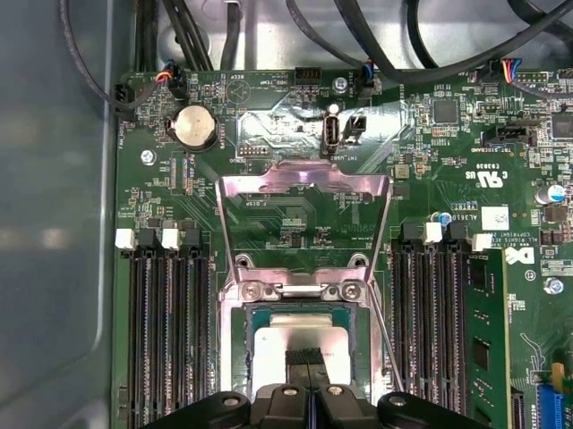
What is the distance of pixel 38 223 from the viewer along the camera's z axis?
0.407ft

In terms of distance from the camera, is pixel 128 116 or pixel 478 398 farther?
pixel 128 116

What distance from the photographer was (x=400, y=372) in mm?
165

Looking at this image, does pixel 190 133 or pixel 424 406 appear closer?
pixel 424 406

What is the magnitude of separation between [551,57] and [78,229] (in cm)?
24.8

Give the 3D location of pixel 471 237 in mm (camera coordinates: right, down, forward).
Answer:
(90, 9, 170)

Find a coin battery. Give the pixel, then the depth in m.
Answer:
(195, 125), 0.170 m

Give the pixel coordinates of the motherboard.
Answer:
(431, 178)

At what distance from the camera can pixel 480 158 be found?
0.173m

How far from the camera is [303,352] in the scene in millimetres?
155

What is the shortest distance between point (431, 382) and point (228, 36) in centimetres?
20.4

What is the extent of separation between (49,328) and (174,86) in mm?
114

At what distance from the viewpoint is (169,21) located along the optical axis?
195 millimetres

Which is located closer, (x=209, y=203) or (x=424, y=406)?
(x=424, y=406)

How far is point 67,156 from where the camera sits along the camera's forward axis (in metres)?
0.141

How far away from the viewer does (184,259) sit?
0.547 feet

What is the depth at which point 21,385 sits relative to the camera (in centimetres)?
11.6

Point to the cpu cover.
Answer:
(303, 178)

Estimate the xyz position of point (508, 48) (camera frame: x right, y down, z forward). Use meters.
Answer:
(0.104, -0.079, 0.164)

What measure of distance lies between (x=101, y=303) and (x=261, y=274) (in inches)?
2.97
